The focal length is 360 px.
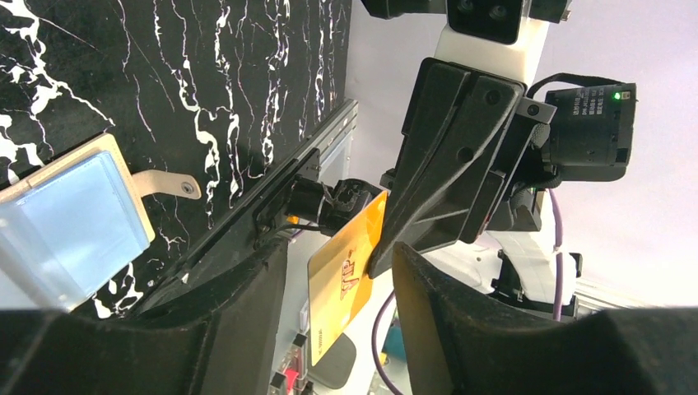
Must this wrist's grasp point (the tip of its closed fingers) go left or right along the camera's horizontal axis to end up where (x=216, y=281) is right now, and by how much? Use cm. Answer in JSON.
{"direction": "left", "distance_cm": 3.1}

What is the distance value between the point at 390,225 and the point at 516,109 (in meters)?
0.098

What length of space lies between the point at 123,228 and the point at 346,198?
0.304 m

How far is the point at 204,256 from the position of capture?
0.399 meters

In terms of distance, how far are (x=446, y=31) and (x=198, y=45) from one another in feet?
0.668

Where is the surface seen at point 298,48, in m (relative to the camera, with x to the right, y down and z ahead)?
(-0.057, -0.197, 0.456)

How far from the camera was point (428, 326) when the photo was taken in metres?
0.082

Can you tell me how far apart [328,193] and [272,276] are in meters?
0.427

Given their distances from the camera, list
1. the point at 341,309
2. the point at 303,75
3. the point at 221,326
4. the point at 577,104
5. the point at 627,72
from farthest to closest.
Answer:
the point at 627,72
the point at 303,75
the point at 577,104
the point at 341,309
the point at 221,326

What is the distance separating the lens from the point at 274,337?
12.2cm

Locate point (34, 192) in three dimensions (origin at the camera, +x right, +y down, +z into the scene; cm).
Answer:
(-17.7, -0.5, 20.2)

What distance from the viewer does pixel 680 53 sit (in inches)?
19.54

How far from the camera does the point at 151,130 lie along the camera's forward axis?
0.274 meters

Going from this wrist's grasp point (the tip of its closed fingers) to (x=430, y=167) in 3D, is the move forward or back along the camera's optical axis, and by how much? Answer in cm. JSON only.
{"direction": "forward", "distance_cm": 4.3}

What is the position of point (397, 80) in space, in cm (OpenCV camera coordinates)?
(10.5, -23.3, 68.5)

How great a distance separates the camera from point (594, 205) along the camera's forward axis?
66.7 cm

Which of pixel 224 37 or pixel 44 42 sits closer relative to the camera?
pixel 44 42

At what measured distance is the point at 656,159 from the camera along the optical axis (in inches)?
22.78

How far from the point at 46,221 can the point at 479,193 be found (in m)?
0.262

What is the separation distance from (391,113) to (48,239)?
626 millimetres

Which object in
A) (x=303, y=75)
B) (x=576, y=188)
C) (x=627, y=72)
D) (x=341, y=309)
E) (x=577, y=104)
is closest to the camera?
(x=341, y=309)

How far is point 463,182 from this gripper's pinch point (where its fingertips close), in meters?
0.102

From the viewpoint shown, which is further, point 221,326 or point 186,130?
point 186,130

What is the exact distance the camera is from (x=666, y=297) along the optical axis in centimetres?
71.4

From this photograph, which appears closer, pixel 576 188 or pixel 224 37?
pixel 224 37

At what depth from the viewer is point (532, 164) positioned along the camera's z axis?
29.0 cm

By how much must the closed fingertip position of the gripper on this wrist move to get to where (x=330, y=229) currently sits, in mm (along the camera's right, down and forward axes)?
(-15, 23, 368)
